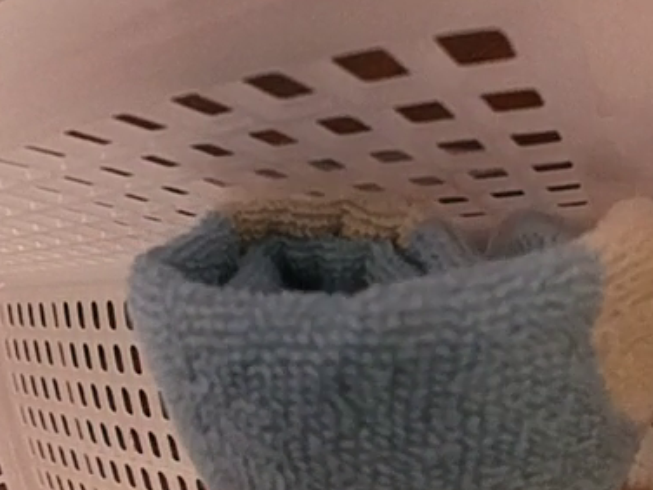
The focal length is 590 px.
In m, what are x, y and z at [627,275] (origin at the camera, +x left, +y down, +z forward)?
(-0.032, 0.003, 0.057)

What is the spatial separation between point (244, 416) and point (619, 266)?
0.04m

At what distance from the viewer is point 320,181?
96 millimetres

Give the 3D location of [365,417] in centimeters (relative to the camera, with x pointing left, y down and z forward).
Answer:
(-0.4, 1.8, 5.8)

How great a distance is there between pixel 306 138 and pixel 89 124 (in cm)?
3.3

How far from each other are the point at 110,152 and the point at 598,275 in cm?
7.5

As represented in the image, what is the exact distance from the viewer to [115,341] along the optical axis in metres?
0.20

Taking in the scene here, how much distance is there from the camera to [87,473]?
227mm

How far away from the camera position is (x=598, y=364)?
5.8 cm

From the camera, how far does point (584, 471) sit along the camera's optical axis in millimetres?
59

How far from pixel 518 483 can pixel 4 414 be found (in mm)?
277

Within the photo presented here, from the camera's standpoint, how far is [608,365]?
2.28 inches

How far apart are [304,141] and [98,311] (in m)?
0.15

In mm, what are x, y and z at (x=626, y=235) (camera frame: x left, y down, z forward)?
(-33, -1, 59)

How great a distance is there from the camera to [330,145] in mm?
86

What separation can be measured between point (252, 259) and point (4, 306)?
8.26 inches

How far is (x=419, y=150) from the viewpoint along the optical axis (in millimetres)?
86

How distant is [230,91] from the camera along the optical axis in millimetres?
73
